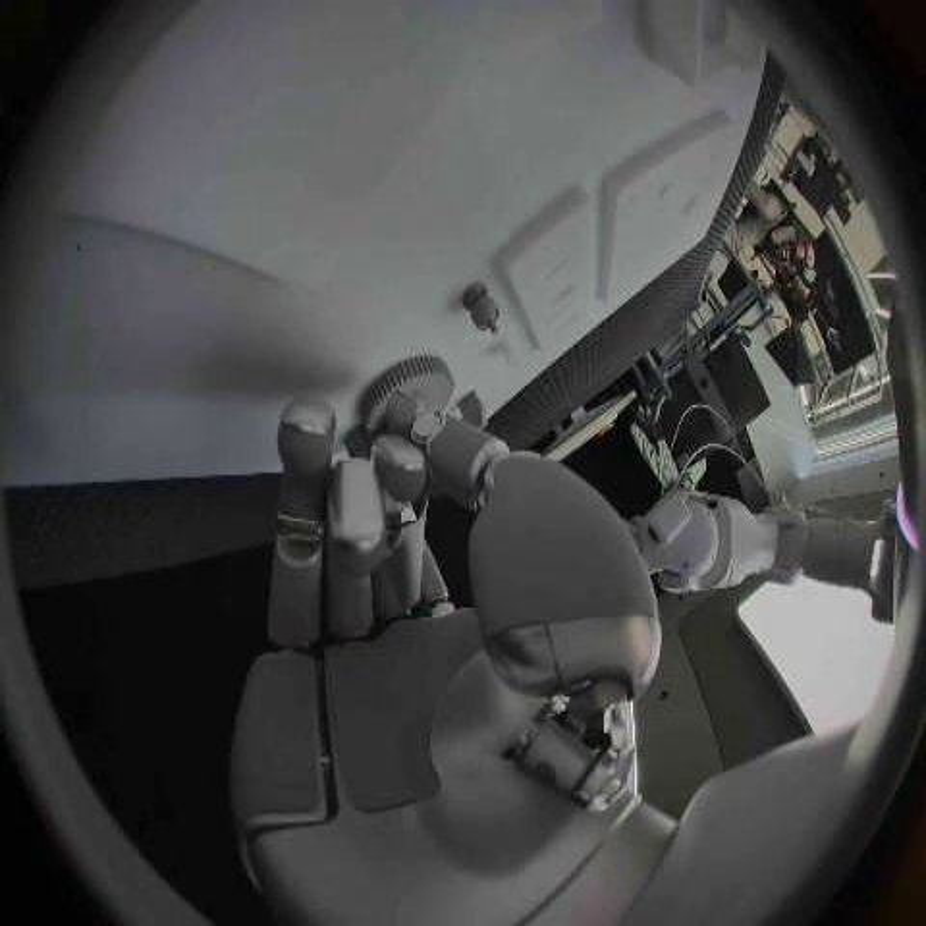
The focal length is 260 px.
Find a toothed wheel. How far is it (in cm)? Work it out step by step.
Location: (425, 381)
Endpoints: (359, 405), (450, 375)
Size in pixels = sqrt((450 - 359)^2 + (405 - 375)^2) = 96 px
True size ≈ 5.6 cm
Depth = focal length * true size / size in pixels = 260 * 5.6 / 96 = 15.2 cm
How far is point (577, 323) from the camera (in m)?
0.198
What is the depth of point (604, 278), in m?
0.151
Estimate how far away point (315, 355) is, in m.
0.098
